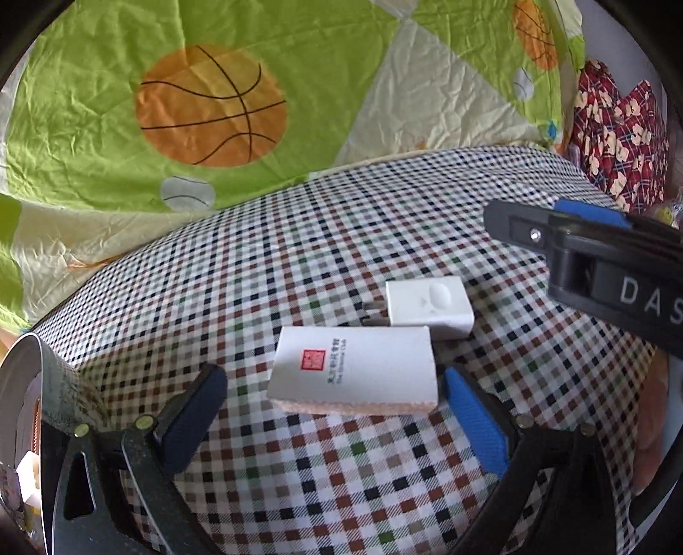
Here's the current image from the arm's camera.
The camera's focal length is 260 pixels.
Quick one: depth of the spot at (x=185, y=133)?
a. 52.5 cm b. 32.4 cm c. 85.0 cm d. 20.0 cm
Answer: d. 20.0 cm
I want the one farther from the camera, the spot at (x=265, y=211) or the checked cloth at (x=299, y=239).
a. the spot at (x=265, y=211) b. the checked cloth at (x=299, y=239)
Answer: a. the spot at (x=265, y=211)
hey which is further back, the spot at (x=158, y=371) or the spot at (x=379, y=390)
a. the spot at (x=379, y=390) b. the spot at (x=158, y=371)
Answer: b. the spot at (x=158, y=371)
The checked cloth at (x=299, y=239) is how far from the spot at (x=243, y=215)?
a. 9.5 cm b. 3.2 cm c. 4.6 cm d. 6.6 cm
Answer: a. 9.5 cm
